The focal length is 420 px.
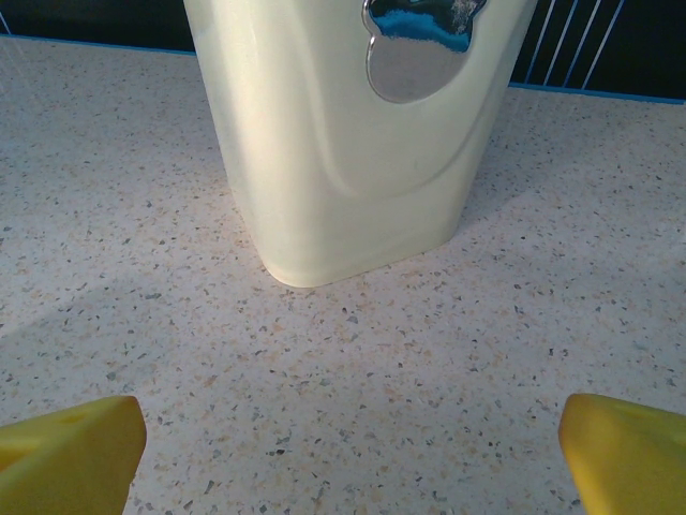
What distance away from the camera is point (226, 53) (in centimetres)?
13.8

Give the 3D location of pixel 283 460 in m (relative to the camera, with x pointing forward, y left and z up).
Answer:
(0.161, 0.024, -0.077)

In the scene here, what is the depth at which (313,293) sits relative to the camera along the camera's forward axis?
0.709ft

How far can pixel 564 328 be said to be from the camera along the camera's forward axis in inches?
8.13

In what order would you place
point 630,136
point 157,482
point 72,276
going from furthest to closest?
point 630,136 → point 72,276 → point 157,482

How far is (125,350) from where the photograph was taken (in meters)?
0.191

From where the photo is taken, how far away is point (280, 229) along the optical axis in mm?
190

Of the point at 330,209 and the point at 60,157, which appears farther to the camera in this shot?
the point at 60,157

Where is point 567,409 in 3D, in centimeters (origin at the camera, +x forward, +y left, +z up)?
(9.1, -4.9, -3.2)

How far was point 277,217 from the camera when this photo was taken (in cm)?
18.6

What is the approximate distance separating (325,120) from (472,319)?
12.2 cm

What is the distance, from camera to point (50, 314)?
0.662 feet

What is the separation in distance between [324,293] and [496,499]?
4.58 inches

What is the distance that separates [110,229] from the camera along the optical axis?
0.798 ft

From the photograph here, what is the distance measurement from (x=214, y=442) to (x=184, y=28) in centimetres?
42.8

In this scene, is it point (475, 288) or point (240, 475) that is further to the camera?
point (475, 288)

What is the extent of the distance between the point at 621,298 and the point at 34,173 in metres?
0.365
